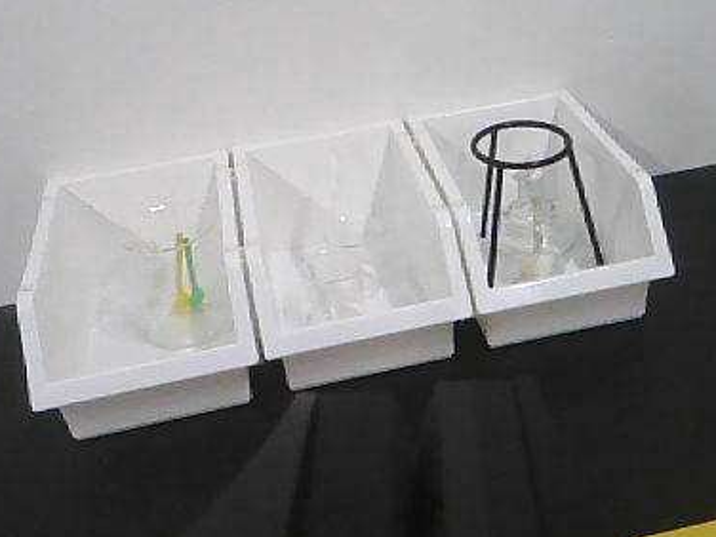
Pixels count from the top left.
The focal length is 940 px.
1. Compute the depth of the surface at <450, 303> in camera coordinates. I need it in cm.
68.6 cm
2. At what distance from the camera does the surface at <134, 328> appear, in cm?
80.0 cm
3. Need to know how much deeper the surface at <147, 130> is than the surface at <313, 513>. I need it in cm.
72.1 cm
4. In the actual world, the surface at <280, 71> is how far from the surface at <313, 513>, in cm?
74.3 cm
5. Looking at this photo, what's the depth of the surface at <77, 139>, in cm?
81.0 cm
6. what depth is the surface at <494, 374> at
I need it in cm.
71.2 cm
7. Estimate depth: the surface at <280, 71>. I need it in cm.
80.9 cm
